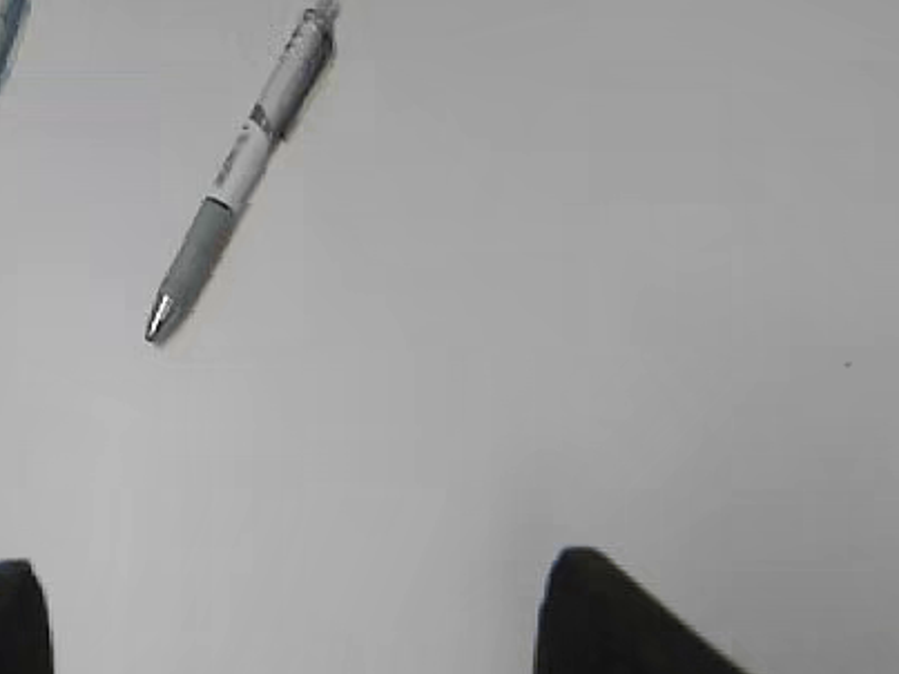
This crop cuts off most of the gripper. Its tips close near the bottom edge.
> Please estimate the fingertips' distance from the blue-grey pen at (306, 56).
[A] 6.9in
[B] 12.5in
B
